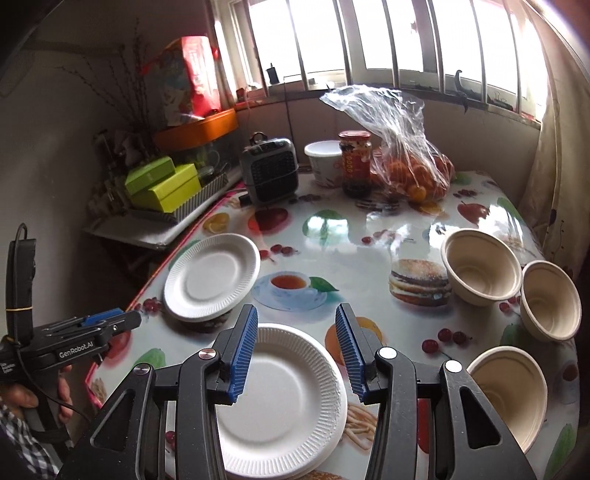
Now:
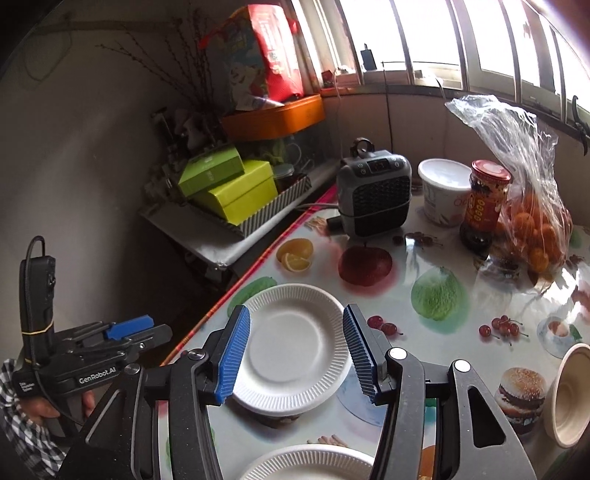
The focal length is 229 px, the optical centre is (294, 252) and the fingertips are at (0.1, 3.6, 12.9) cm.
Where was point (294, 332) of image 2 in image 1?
[217, 265]
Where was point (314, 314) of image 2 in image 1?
[231, 250]
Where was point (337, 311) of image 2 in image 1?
[246, 243]
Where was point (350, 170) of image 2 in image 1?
[247, 152]
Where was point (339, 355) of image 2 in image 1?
[249, 270]
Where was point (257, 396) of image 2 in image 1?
[193, 311]
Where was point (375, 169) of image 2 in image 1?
[265, 149]
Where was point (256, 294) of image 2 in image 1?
[188, 248]
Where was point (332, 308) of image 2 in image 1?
[244, 243]
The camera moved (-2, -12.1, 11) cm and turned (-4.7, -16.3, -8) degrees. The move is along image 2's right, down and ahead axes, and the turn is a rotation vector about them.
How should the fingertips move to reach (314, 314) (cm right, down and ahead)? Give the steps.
In image 1: (231, 250)
Lens distortion: small
Without the rotation = (231, 250) rotated by (4.7, 16.3, 8) degrees = (300, 227)
Shift in y = 227 - 314 = -87 px
Pixels from centre = 227 - 252 = -25 px
Depth = (focal length * move down - pixels from centre * move ahead) / shift = (229 * (-12.1) - (-25) * 11) / (-87) = (-2770.9 - (-275)) / (-87) = -2495.9 / (-87) = 28.7 cm
Right of the camera ≈ 2.6 cm
Down from the camera ≈ 8.0 cm
Offset = (right, down, depth) - fingertips = (2.6, 8.0, 28.7) - (0.1, 3.6, 12.9) = (2.5, 4.4, 15.8) cm
Would the fingertips close on that exact spot? no
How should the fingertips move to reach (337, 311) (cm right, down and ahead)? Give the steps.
In image 1: (246, 243)
Lens distortion: small
Without the rotation = (246, 243) rotated by (4.7, 16.3, 8) degrees = (315, 222)
Shift in y = 222 - 311 = -89 px
Pixels from centre = 222 - 252 = -30 px
Depth = (focal length * move down - pixels from centre * move ahead) / shift = (229 * (-12.1) - (-30) * 11) / (-89) = (-2770.9 - (-330)) / (-89) = -2440.9 / (-89) = 27.4 cm
Right of the camera ≈ 5.3 cm
Down from the camera ≈ 7.4 cm
Offset = (right, down, depth) - fingertips = (5.3, 7.4, 27.4) - (0.1, 3.6, 12.9) = (5.2, 3.8, 14.5) cm
Would the fingertips close on that exact spot? no
